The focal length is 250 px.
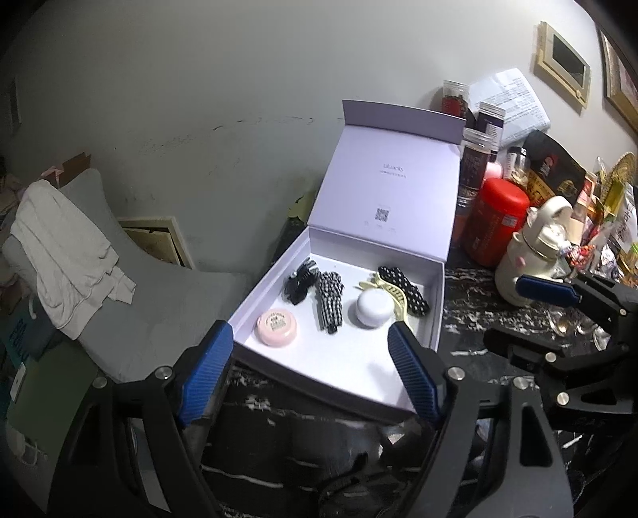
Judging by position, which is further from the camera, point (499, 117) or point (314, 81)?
point (314, 81)

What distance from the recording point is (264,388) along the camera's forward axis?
25.5cm

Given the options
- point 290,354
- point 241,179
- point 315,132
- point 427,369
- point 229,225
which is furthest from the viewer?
point 229,225

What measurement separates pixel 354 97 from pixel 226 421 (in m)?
0.612

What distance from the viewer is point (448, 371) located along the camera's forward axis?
67 mm

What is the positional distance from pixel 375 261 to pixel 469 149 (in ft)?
0.871

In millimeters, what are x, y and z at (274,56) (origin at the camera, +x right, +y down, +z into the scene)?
(-81, -441, 404)

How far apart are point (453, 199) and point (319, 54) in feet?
1.327

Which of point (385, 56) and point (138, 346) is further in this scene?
point (138, 346)

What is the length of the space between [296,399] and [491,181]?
0.462 m

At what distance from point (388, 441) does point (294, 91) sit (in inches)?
25.04

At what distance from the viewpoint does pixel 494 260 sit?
366mm

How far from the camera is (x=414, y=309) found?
1.041ft

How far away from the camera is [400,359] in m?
0.089

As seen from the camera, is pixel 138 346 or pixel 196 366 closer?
pixel 196 366

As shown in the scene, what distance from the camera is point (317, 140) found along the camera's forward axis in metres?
0.528

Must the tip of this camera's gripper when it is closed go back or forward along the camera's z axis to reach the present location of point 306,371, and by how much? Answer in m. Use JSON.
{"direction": "forward", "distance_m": 0.140}

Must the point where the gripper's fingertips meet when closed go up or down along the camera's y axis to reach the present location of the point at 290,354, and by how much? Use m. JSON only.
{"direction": "down", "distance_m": 0.089}

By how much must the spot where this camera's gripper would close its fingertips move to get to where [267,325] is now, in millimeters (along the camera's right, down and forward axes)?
(-54, 53, 162)

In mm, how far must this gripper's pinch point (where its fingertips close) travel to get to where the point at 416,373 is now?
68

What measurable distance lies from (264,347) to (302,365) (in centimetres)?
5.5

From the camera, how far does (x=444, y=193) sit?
34.2 centimetres

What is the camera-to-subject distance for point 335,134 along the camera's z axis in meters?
0.511

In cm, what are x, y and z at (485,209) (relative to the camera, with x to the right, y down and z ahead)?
(30.7, -8.0, 34.6)

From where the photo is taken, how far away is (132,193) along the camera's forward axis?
69.7cm

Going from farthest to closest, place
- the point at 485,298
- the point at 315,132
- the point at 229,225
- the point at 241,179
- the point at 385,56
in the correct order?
the point at 229,225
the point at 241,179
the point at 315,132
the point at 385,56
the point at 485,298

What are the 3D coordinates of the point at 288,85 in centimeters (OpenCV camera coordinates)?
(-5.1, -38.0, 44.9)
